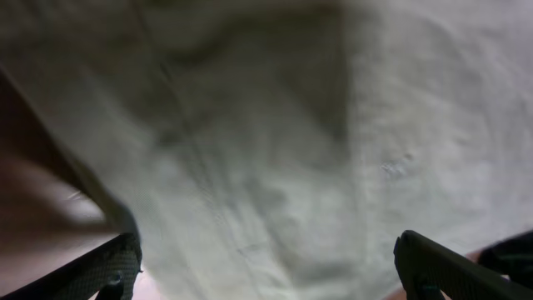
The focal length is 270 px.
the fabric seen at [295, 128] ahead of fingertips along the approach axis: 3.8 cm
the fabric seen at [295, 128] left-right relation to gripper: right
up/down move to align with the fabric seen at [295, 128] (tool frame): up: 3.0 cm
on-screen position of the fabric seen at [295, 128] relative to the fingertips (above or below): above
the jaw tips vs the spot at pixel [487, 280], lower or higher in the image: higher
